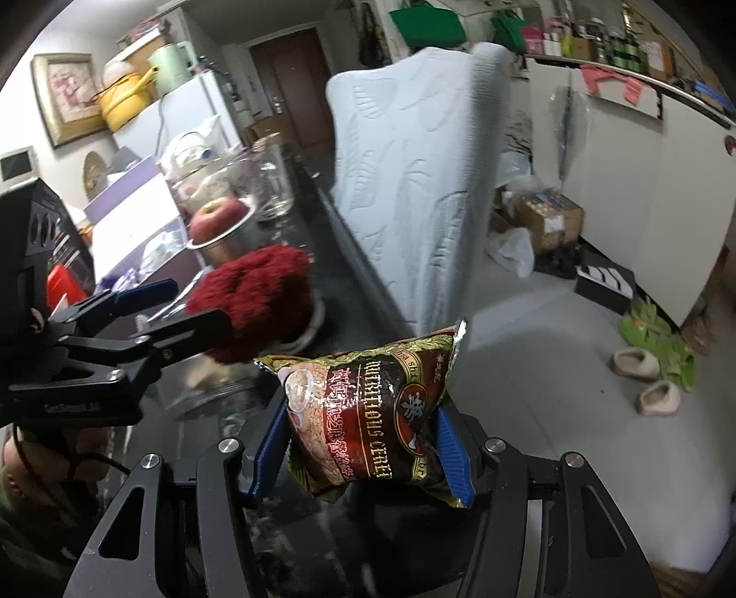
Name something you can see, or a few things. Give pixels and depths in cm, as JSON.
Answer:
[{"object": "cereal packet", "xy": [368, 414], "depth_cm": 8.7}]

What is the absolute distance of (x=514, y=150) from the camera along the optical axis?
1301 millimetres

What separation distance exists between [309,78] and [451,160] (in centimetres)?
391.0

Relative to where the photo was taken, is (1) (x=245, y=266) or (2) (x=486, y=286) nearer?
(1) (x=245, y=266)

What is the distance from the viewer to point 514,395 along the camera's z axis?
2.713ft

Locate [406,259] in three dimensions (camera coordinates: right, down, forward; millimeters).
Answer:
(59, -72, 366)

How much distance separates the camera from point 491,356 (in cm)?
94.9

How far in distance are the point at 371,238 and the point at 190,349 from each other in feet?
1.25

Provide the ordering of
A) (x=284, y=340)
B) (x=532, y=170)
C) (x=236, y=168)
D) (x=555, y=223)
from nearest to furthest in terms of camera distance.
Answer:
(x=284, y=340)
(x=236, y=168)
(x=555, y=223)
(x=532, y=170)

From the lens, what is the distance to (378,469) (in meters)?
0.08

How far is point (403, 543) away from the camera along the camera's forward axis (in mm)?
107

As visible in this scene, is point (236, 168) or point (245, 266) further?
point (236, 168)

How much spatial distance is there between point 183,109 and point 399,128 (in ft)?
3.38

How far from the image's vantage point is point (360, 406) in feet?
0.29

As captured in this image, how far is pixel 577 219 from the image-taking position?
1067 millimetres

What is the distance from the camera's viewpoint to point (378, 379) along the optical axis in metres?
0.09

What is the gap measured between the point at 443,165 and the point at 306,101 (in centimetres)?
387.3

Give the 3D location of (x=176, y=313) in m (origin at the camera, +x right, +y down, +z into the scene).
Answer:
(-0.176, -0.001, 0.228)
